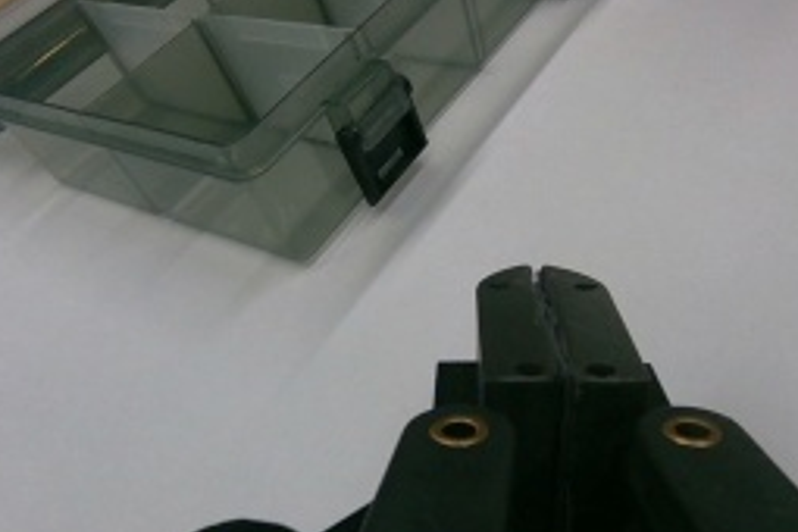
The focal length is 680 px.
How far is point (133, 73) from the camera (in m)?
0.191
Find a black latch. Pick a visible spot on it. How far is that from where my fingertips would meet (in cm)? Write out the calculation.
Where the fingertips would meet: at (551, 365), depth ≈ 11.2 cm
Black latch: at (373, 114), depth ≈ 17.6 cm
Ahead = object depth - fingertip depth = 17.6 - 11.2 = 6.4 cm
Right of the fingertips ≈ -4.0 cm
Down from the fingertips ≈ -6.4 cm
Straight-line distance = √(ahead² + right² + down²) = √(6.4² + (-4.0)² + (-6.4)²) = 9.9 cm
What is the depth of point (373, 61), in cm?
17.6
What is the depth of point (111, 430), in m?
0.169
